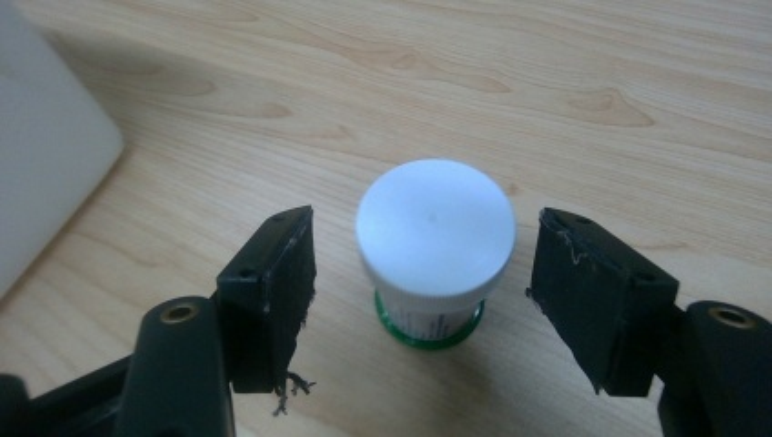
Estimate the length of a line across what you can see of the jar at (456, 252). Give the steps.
Real size ≈ 3.7 cm
Edge pixels: (359, 252), (512, 252)
Apparent size = 512 - 359 = 153 px
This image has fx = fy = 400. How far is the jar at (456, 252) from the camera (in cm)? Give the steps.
Depth = focal length * real size / apparent size = 400 * 3.7 / 153 = 9.7 cm
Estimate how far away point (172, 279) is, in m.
0.155
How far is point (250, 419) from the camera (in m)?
0.127
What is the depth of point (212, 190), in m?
0.177
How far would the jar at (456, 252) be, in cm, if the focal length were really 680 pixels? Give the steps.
Depth = focal length * real size / apparent size = 680 * 3.7 / 153 = 16.4 cm
